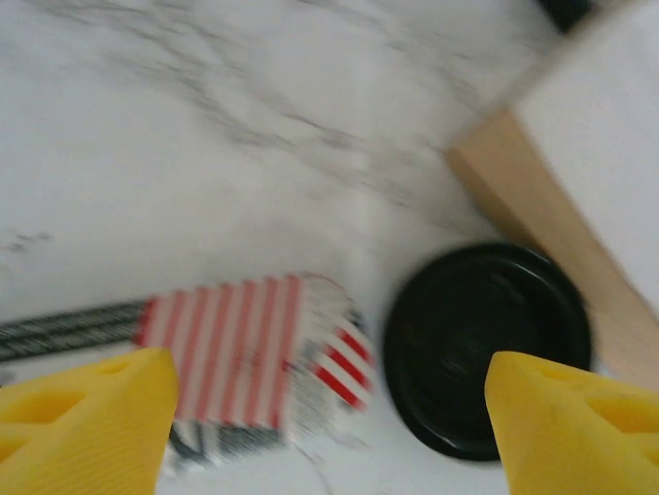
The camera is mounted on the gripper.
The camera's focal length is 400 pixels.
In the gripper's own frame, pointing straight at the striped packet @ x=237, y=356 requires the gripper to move down.
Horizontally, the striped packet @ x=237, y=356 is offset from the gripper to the left.
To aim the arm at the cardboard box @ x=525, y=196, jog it 7.7 centimetres right and 1.1 centimetres up.
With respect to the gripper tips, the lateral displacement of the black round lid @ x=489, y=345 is 6.7 centimetres right.
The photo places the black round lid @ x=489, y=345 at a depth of 17.1 centimetres.
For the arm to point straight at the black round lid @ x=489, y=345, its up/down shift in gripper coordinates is 4.8 centimetres down.
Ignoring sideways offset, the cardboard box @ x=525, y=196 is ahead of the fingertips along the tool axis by 8.3 centimetres.
